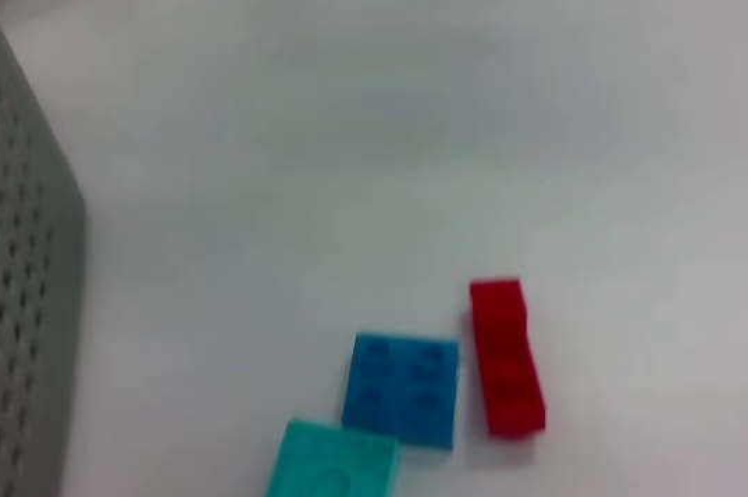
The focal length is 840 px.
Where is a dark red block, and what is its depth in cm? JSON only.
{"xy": [509, 383], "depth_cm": 24.0}
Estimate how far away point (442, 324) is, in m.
0.266
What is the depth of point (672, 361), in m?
0.247
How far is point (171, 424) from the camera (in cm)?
25.8
